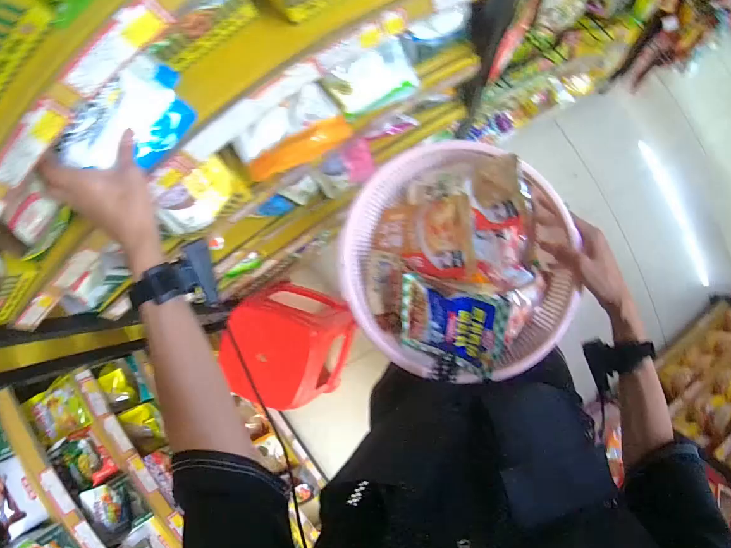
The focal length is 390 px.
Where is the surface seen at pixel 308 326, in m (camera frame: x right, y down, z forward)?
(-0.149, 0.137, 1.010)

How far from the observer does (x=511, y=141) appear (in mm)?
1282

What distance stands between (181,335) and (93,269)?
0.418 m

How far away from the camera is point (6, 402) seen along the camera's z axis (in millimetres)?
455

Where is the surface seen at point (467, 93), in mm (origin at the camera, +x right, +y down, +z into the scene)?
(232, -392, 762)

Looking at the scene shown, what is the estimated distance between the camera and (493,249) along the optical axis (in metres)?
0.470

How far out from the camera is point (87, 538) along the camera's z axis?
0.422m

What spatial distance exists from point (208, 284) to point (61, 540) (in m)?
0.541

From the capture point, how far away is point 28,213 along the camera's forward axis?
0.356 metres

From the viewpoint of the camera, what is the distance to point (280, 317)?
39.61 inches

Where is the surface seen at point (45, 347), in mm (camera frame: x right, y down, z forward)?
(-845, 168, 765)

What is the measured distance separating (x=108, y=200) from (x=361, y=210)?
0.318m

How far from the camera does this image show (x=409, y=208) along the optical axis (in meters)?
0.542

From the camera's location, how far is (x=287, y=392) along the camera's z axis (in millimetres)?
1011

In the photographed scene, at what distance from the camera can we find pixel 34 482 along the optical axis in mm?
413
